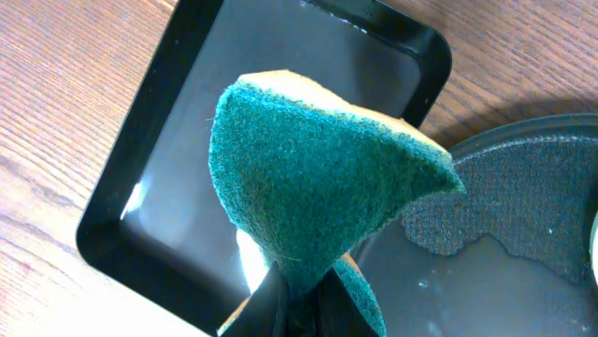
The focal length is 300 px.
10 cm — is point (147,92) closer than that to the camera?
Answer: No.
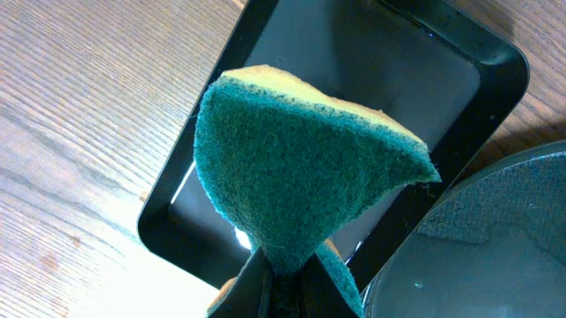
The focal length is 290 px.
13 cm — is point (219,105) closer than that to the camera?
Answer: Yes.
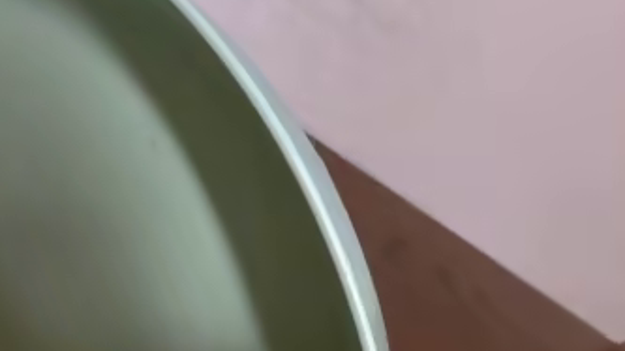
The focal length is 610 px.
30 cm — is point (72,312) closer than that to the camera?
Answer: Yes.
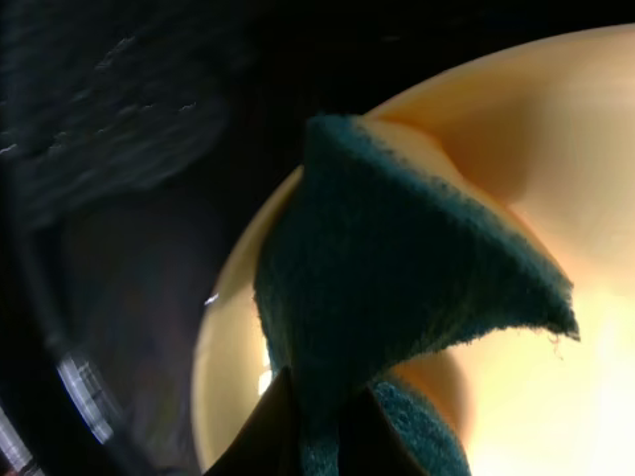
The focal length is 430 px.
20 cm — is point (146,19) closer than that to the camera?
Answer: Yes.
